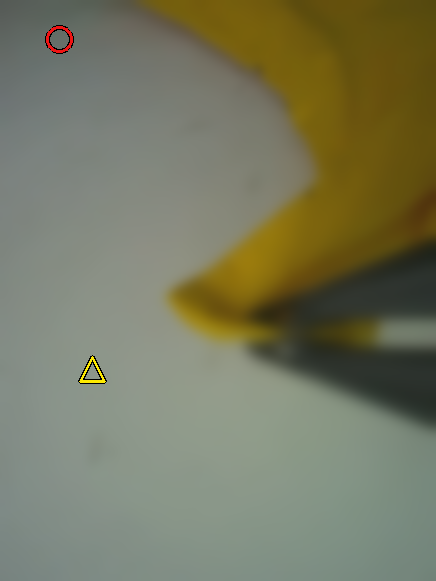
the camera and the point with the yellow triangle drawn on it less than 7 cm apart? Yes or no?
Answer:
no
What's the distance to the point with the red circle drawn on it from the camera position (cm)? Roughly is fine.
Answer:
23 cm
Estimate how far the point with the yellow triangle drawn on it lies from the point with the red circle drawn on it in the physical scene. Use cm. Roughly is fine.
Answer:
24 cm
